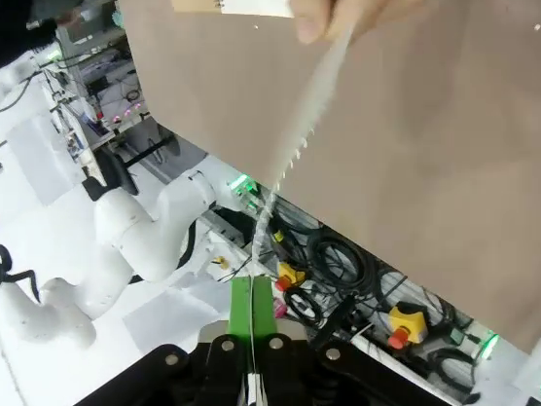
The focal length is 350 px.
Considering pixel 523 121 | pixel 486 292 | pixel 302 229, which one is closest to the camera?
pixel 523 121

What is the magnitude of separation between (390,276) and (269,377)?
0.725m

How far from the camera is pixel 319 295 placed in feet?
3.281

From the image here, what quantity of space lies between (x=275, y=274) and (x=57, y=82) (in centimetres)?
237.2

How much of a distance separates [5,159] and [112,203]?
206.9cm

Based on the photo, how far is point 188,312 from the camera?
3.865ft

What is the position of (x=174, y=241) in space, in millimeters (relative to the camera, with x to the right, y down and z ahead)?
(-229, 92, 822)

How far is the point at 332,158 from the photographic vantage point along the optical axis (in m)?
0.468

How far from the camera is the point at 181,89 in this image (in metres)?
0.661

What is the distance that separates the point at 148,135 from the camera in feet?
10.366

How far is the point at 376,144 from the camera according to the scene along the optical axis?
0.397 metres

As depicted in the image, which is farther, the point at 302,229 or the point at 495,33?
the point at 302,229

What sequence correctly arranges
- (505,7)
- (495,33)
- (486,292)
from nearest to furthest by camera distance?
1. (505,7)
2. (495,33)
3. (486,292)

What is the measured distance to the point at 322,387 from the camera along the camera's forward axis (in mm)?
97

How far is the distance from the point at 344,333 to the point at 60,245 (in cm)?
232.0

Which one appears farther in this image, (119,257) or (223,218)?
(223,218)

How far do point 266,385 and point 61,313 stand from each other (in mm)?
908

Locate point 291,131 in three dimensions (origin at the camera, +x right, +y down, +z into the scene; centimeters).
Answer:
(2.9, -10.2, 49.9)

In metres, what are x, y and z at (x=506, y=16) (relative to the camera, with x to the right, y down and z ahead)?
(0.183, -0.150, 0.206)

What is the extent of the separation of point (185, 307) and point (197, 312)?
6.7cm

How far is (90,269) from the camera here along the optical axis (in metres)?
0.821

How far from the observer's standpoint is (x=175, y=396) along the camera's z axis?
3.60 inches

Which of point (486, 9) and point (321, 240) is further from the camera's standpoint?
point (321, 240)
